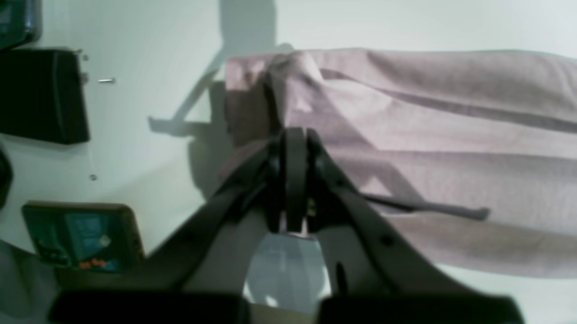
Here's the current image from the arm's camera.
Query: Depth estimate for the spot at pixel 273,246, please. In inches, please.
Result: 8.3 in
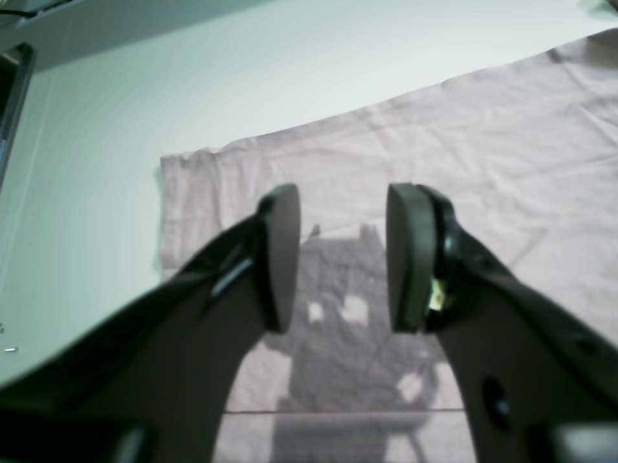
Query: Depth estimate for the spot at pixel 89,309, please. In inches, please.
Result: 13.6 in
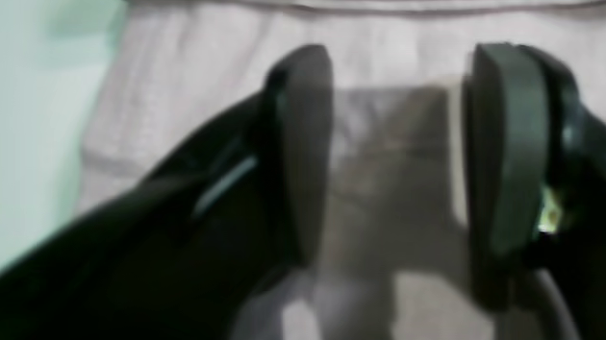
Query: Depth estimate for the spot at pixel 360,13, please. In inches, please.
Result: 5.7 in
